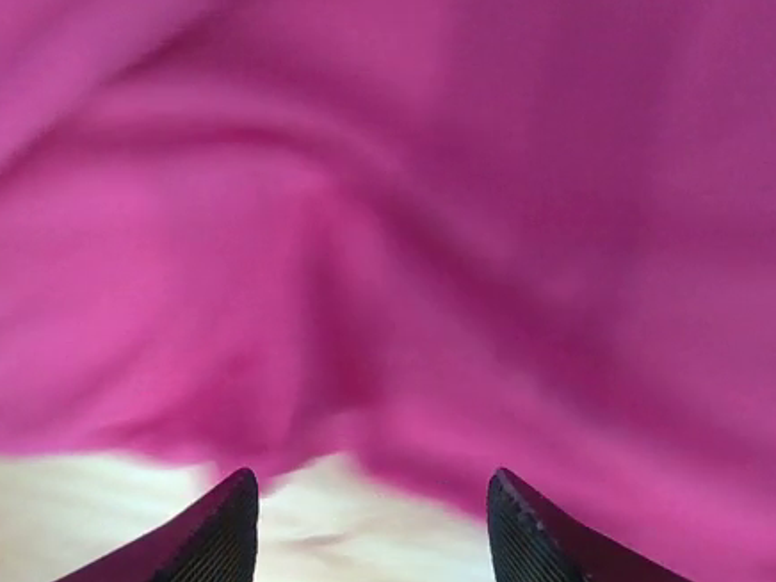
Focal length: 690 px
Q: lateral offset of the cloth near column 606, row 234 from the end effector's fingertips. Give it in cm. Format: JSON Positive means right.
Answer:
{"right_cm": 4.8}
